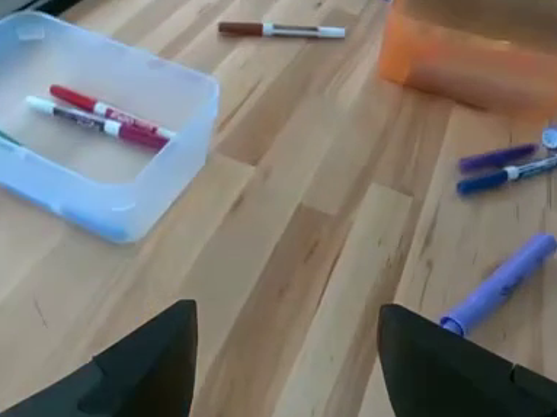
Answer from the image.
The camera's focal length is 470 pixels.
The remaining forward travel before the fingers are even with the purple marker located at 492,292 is 18.2 centimetres.
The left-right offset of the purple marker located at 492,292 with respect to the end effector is 14.4 centimetres right.
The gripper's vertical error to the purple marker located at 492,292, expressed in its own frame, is 7.8 centimetres down.
